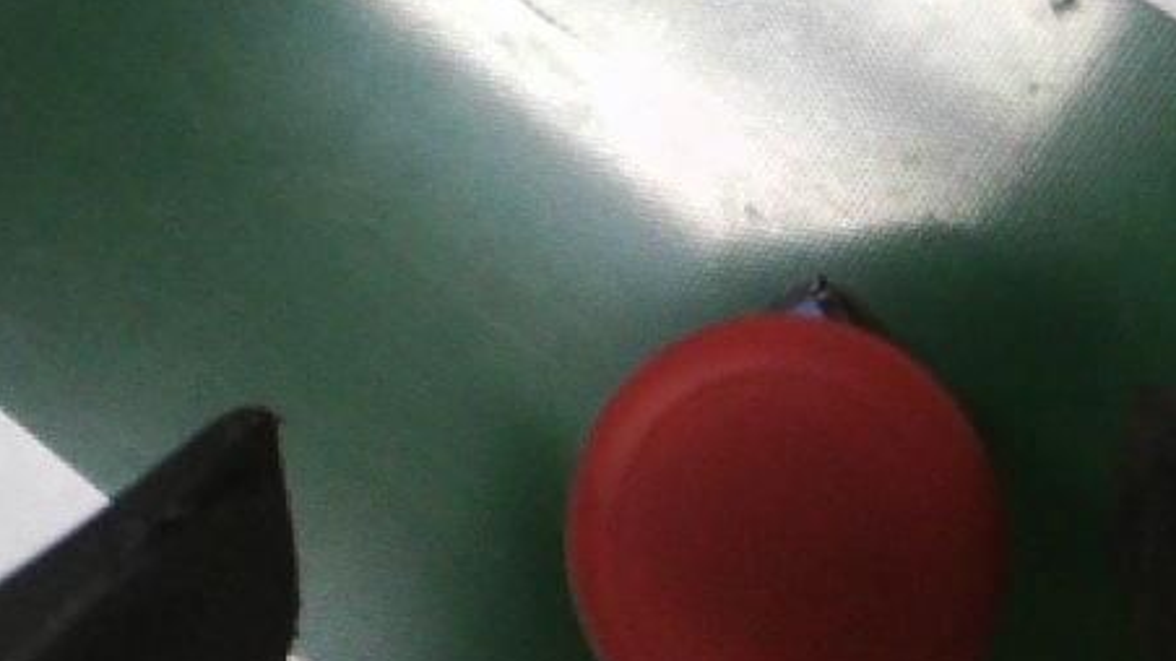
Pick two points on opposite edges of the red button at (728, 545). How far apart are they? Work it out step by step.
True span ≈ 3.9 cm
Opposite edges: (568, 545), (1002, 545)
Span in the image = 1002 - 568 = 434 px
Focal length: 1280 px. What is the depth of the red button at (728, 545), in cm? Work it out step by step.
Distance from the camera = focal length · true span / span in the image = 1280 · 3.9 / 434 = 11.5 cm
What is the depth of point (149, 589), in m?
0.088
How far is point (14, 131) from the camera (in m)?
0.203
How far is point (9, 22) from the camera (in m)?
0.205
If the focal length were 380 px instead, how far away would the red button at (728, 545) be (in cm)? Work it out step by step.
Distance from the camera = focal length · true span / span in the image = 380 · 3.9 / 434 = 3.4 cm
